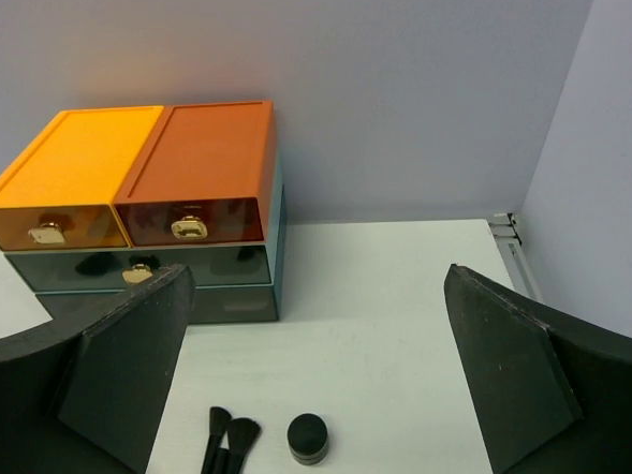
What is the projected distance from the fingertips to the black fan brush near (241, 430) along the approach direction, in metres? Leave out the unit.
0.051

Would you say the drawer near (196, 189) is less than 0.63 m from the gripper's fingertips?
Yes

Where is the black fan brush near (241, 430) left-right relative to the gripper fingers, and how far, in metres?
left: 0.088

